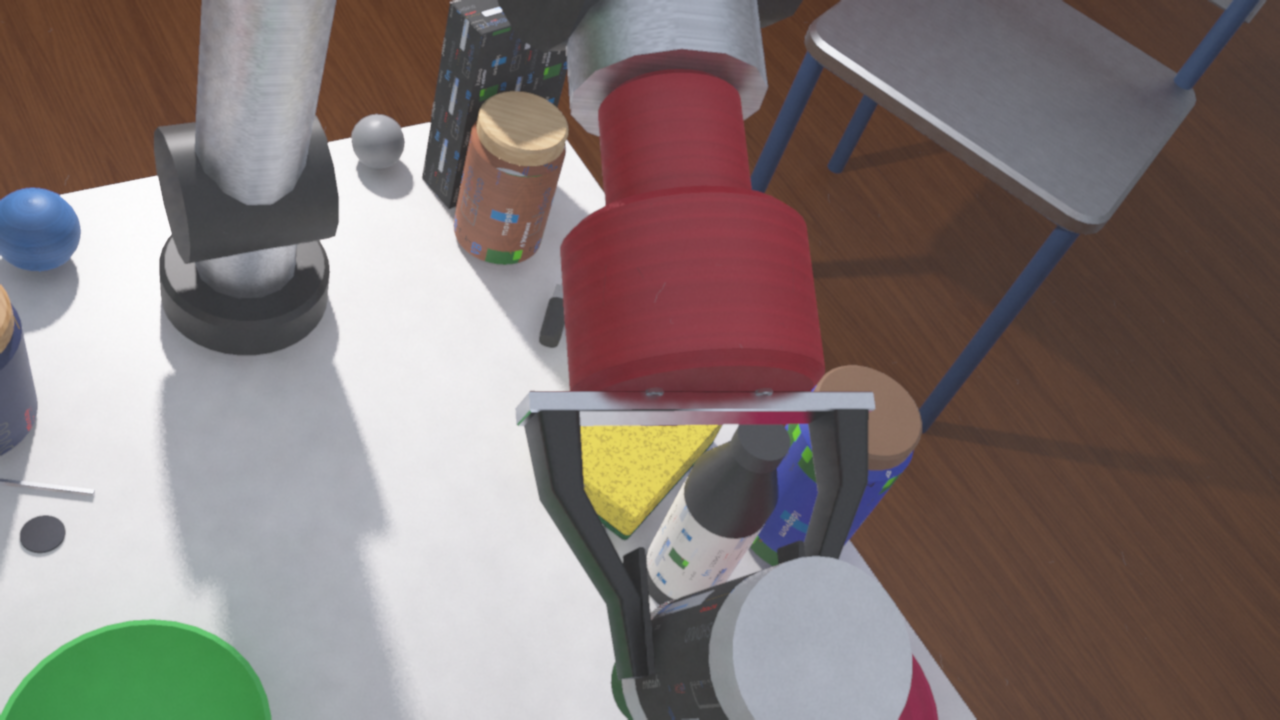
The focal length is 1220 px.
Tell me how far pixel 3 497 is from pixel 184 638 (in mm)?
152

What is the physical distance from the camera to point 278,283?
0.782 meters

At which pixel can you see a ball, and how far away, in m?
[38, 229], 0.755 m

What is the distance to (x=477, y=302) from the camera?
86.9cm

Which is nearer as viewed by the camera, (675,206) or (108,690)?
(675,206)

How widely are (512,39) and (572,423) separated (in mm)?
539

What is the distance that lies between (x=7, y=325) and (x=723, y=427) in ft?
1.487

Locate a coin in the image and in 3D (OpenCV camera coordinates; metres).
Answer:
(42, 534), at (-0.336, 0.098, 0.684)

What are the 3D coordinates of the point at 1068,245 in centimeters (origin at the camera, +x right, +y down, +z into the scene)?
(51.9, -13.9, 147.1)

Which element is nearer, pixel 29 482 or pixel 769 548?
pixel 29 482

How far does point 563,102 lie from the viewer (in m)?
2.027

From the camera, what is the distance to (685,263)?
1.088 feet

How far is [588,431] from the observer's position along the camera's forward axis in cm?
79.1

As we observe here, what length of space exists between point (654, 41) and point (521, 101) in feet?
1.611

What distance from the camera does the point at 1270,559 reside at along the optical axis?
71.21 inches

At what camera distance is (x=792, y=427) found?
72.9cm

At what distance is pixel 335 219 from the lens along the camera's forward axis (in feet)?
2.427

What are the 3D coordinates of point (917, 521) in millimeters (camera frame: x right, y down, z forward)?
(384, 223, 1682)

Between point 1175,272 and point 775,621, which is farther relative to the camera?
point 1175,272
